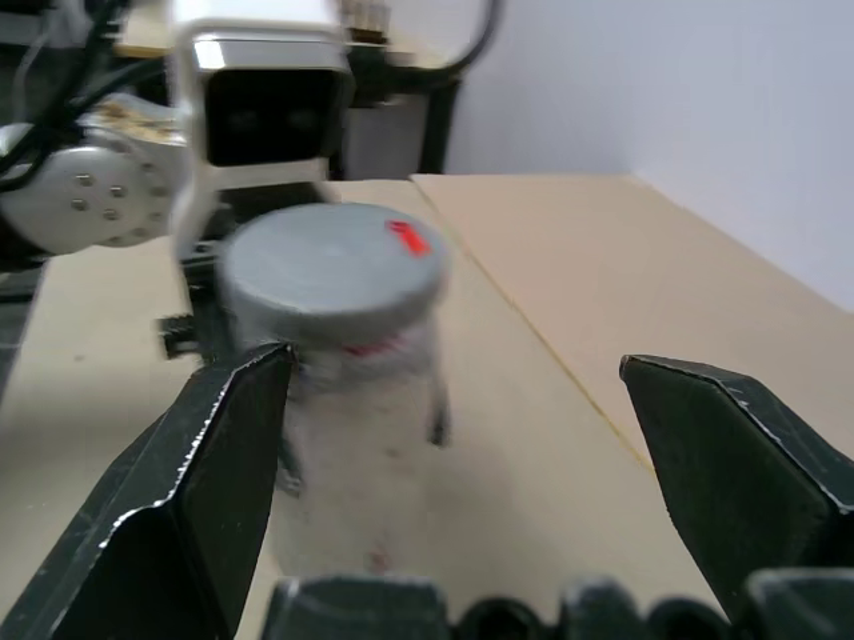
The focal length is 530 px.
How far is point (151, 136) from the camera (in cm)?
21.6
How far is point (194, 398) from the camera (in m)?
0.070
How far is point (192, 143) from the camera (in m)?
0.153
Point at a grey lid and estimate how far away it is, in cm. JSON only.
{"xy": [315, 274], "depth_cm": 11.7}
